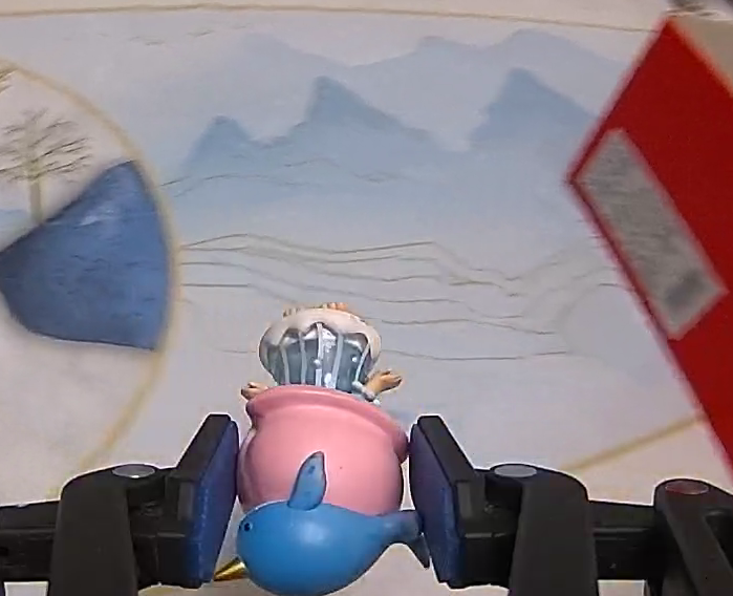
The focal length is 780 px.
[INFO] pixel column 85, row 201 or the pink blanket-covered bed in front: no pink blanket-covered bed in view
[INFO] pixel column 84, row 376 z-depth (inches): 10
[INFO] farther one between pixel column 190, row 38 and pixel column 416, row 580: pixel column 190, row 38
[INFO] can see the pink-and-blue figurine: yes
